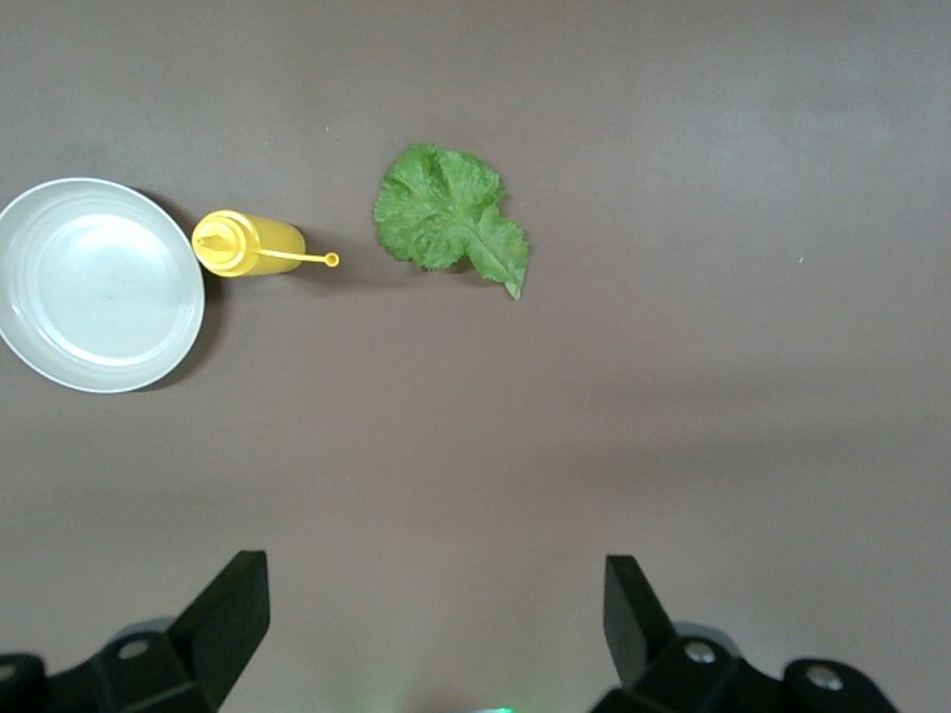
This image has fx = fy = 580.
From the fingertips, the distance to the yellow bottle comes to 32.1cm.
